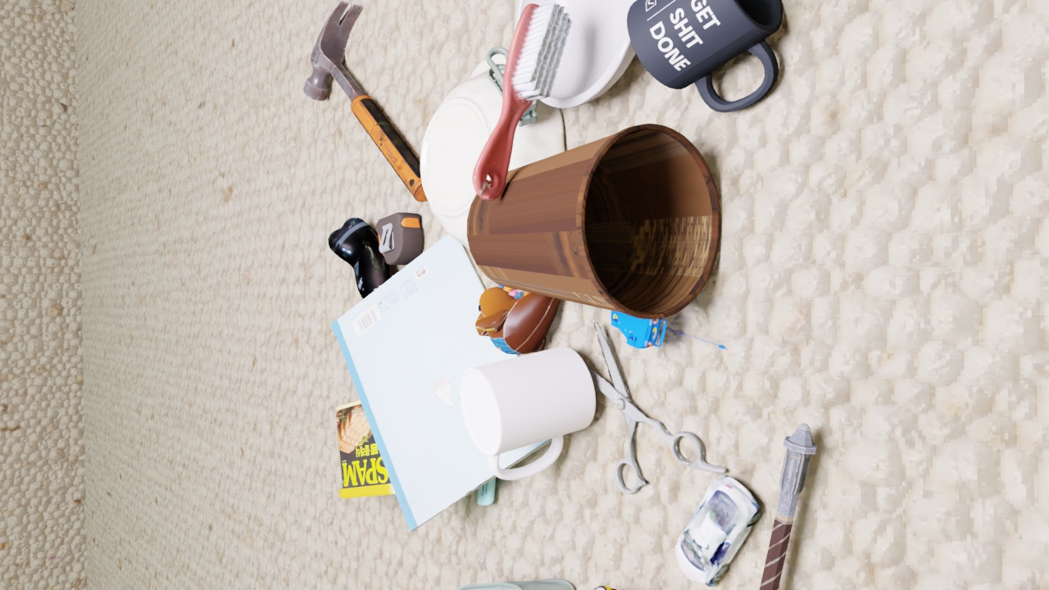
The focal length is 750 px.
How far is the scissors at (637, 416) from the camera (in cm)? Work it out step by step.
Edge pixels: (594, 323), (726, 472)
True span parallel to the image plane ≈ 15.9 cm
Apparent span = √((726 - 594)² + (472 - 323)²) = 199 px
Depth = focal length · true span / apparent span = 750 · 15.9 / 199 = 59.9 cm
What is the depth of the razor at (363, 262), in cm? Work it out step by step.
Edge pixels: (343, 223), (381, 284)
True span parallel to the image plane ≈ 8.3 cm
Apparent span = √((381 - 343)² + (284 - 223)²) = 72 px
Depth = focal length · true span / apparent span = 750 · 8.3 / 72 = 86.5 cm
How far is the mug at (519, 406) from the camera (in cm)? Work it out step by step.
Edge pixels: (466, 428), (596, 393)
True span parallel to the image plane ≈ 11.5 cm
Apparent span = √((596 - 466)² + (428 - 393)²) = 135 px
Depth = focal length · true span / apparent span = 750 · 11.5 / 135 = 63.9 cm
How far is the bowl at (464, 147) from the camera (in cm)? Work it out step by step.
Edge pixels: (442, 228), (560, 110)
True span parallel to the image plane ≈ 15.9 cm
Apparent span = √((560 - 442)² + (228 - 110)²) = 167 px
Depth = focal length · true span / apparent span = 750 · 15.9 / 167 = 71.4 cm
